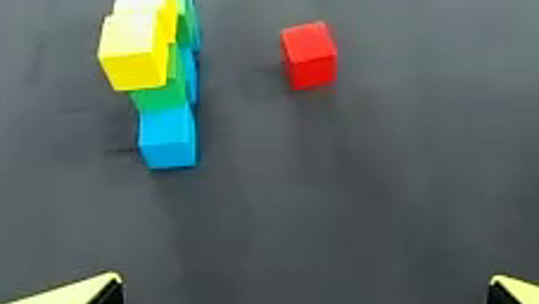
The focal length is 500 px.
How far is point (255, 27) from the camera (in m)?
0.377
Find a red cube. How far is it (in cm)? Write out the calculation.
Pixel: (309, 48)
Edges: (305, 24), (315, 87)
Size in the image = √((315 − 305)² + (87 − 24)²) = 64 px
Physical size ≈ 4.3 cm
Depth = focal length × physical size ÷ size in the image = 500 × 4.3 ÷ 64 = 33.6 cm
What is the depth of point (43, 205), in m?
0.293
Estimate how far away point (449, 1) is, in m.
0.394
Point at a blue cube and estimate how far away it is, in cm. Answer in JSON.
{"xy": [167, 131], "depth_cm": 28.7}
